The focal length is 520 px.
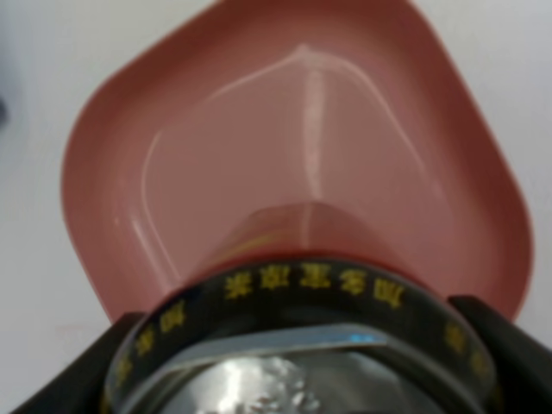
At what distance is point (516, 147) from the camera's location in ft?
0.542

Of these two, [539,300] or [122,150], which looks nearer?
[539,300]

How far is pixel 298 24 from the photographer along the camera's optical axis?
7.20 inches

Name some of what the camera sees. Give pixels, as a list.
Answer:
- red can [302, 284]

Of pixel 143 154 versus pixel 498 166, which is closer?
pixel 498 166

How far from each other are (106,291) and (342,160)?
10.3cm

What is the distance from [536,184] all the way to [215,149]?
0.108 meters

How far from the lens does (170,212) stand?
19.9cm

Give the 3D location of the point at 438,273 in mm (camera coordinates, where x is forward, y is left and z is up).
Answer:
(174, -54, -23)

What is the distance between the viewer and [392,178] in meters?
0.177

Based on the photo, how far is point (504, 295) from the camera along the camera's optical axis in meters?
0.169

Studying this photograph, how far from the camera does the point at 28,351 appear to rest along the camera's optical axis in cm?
21.3

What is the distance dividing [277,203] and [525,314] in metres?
0.088

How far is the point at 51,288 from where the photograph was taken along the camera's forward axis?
0.688ft

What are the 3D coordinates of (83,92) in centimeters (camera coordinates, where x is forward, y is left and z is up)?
(20.5, 7.4, 4.3)

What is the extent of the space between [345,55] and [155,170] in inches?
3.22

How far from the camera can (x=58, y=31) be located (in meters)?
0.207
